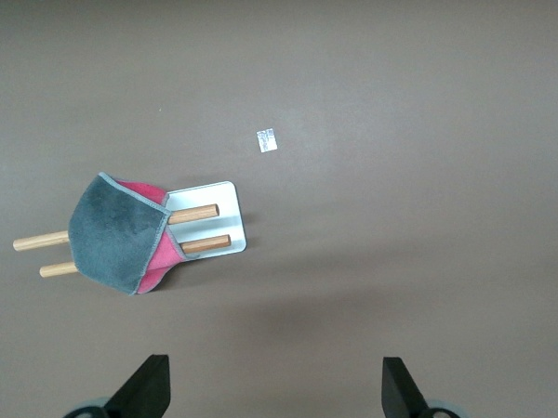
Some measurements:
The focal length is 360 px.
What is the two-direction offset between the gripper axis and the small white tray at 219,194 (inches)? 4.3 inches to the left / 3.0 inches up
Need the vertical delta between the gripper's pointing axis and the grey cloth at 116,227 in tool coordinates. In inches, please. 1.6 inches up
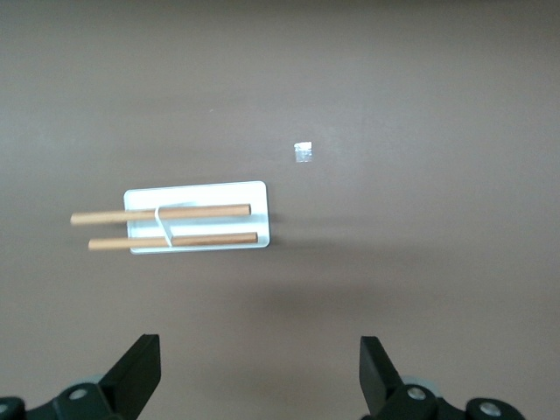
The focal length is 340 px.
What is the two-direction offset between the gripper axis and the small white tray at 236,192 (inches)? 2.5 inches to the left / 2.4 inches up
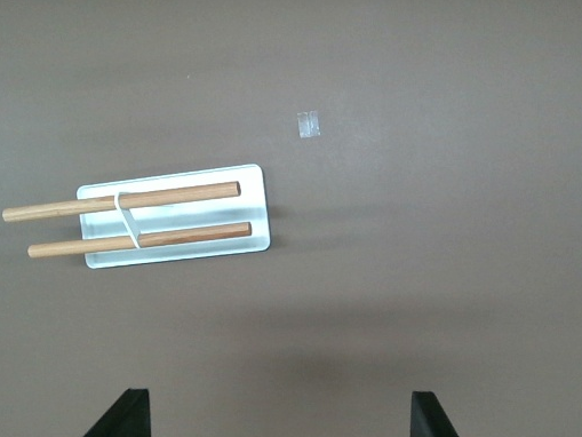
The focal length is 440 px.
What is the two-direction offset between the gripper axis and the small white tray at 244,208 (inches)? 2.8 inches to the left / 2.2 inches up
